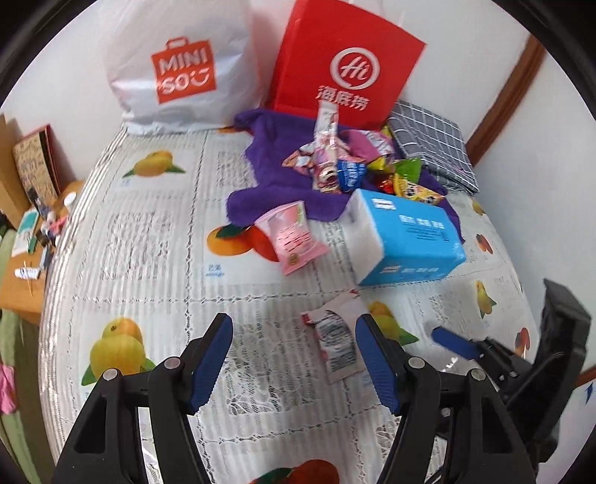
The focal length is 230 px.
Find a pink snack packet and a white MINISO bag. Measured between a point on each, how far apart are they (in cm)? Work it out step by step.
Pink snack packet: at (284, 224), depth ≈ 21.7 cm
White MINISO bag: at (177, 83), depth ≈ 21.9 cm
Difference across the image ≈ 26.5 cm
Depth difference = 21.9 − 21.7 = 0.2 cm
Distance = √(difference across the image² + depth difference²) = √(26.5² + 0.2²) = 26.5 cm
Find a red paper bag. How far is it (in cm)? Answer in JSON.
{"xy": [358, 76], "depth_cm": 28.2}
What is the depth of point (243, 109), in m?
0.307
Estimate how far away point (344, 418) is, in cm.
15.6
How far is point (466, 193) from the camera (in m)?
0.482
